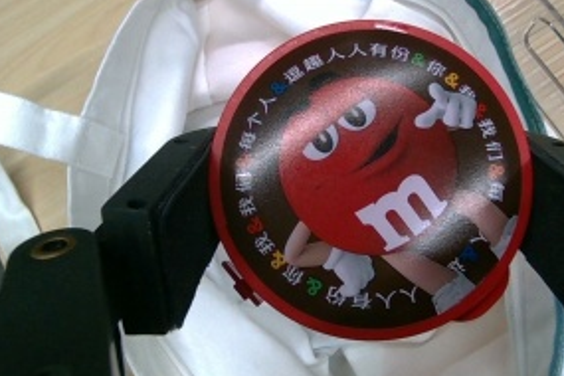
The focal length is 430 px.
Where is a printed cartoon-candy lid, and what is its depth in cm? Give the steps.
Position in the image: (373, 167)
Opposite edges: (210, 181), (531, 181)
Size in pixels = 531 − 210 = 321 px
Actual size ≈ 5.8 cm
Depth = focal length × actual size ÷ size in pixels = 430 × 5.8 ÷ 321 = 7.8 cm
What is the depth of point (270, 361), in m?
0.212
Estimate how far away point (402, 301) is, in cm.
7.4
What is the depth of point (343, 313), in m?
0.074
